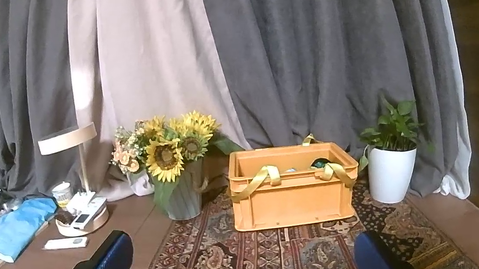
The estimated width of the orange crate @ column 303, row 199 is 28.1cm.
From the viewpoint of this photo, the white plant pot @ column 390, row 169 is 61.4cm away.
